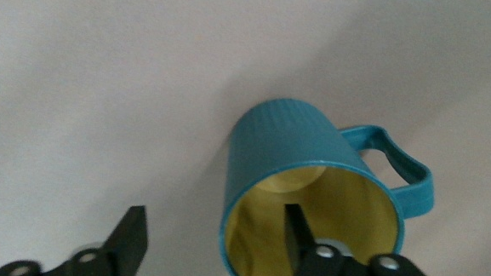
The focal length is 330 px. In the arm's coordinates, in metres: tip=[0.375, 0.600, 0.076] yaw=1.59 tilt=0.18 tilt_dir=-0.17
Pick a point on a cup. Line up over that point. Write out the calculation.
Cup: pixel (289, 158)
Spot straight below the gripper: (216, 215)
Gap right in the image ≈ 0.035 m
Gap up in the image ≈ 0.034 m
Image right, in the arm's axes = (cos(yaw), sin(yaw)) = (cos(1.59), sin(1.59)) = (-0.019, 1.000)
Image up, in the arm's axes = (-sin(yaw), cos(yaw)) = (-1.000, -0.019)
Move = gap right × image right + gap up × image up = 0.035 × (-0.019, 1.000) + 0.034 × (-1.000, -0.019) = (-0.035, 0.034) m
Goal = tip + move = (0.375, 0.600) + (-0.035, 0.034) = (0.340, 0.634) m
Length of the move = √((-0.035)² + 0.034²) = 0.049 m
Lined up before moving (within 0.02 m)? 0.049 ≥ 0.02, so no
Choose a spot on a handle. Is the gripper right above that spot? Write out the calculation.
Handle: pixel (416, 196)
Spot straight below the gripper: (216, 215)
Gap right in the image ≈ 0.098 m
Gap up in the image ≈ 0.010 m
Image right, in the arm's axes = (cos(yaw), sin(yaw)) = (cos(1.59), sin(1.59)) = (-0.019, 1.000)
Image up, in the arm's axes = (-sin(yaw), cos(yaw)) = (-1.000, -0.019)
Move = gap right × image right + gap up × image up = 0.098 × (-0.019, 1.000) + 0.010 × (-1.000, -0.019) = (-0.012, 0.098) m
Goal = tip + move = (0.375, 0.600) + (-0.012, 0.098) = (0.363, 0.698) m
Length of the move = √((-0.012)² + 0.098²) = 0.099 m
Lined up (within 0.02 m)? 0.099 ≥ 0.02, so no
